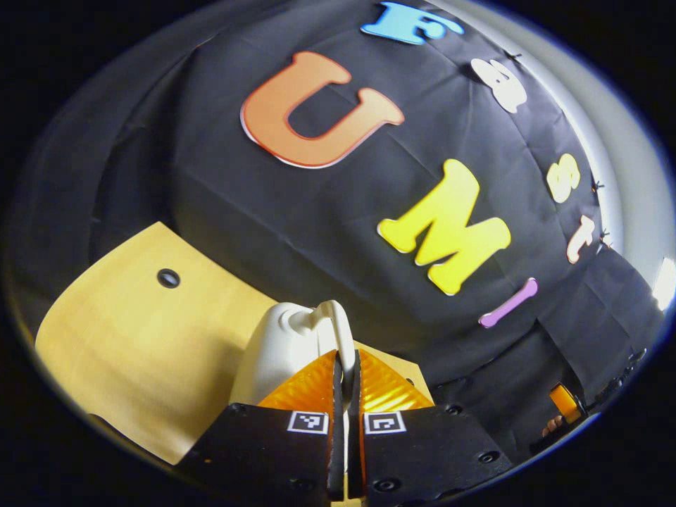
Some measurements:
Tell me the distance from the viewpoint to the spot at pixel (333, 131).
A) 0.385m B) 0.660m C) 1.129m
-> A
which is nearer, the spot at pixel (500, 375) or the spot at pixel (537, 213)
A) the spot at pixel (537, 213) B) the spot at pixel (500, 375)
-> A
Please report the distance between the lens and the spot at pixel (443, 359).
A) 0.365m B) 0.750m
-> B
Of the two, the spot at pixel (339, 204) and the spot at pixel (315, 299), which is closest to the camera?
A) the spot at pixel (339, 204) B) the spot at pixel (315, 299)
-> A
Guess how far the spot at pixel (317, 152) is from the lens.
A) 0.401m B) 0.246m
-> A
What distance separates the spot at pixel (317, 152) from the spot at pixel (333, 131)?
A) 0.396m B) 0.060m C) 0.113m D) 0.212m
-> B
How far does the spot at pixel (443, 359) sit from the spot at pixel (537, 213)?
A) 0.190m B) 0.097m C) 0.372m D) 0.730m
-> D
